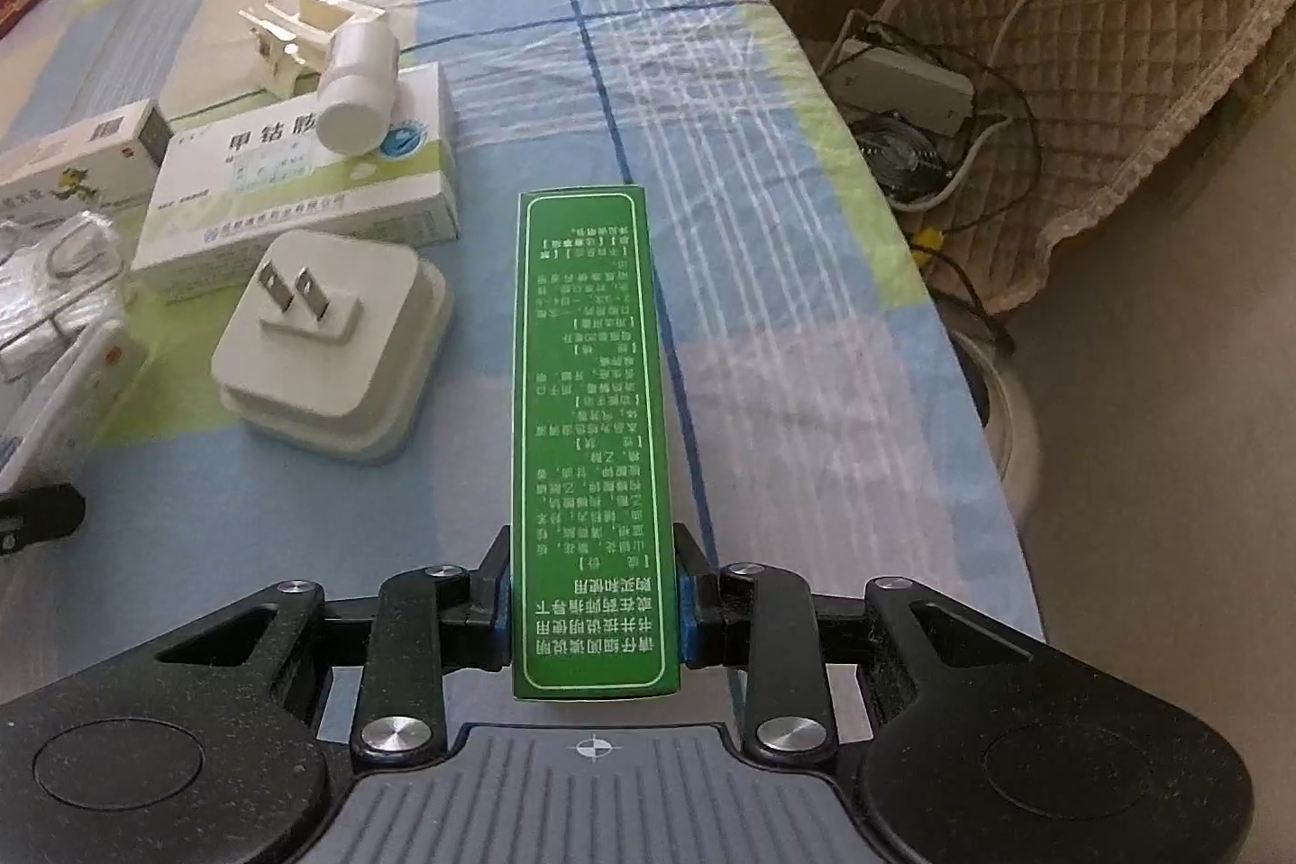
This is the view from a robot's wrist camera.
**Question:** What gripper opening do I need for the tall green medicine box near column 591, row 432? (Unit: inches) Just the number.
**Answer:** 1.1

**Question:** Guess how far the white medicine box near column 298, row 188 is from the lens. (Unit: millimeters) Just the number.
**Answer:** 211

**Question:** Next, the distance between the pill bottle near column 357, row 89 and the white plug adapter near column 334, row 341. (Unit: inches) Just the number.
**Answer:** 3.4

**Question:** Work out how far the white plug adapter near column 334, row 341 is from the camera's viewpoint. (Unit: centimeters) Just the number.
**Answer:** 17.5

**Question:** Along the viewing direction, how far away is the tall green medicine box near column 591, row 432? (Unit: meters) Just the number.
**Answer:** 0.122

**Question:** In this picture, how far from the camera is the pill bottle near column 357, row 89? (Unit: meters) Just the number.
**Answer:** 0.197

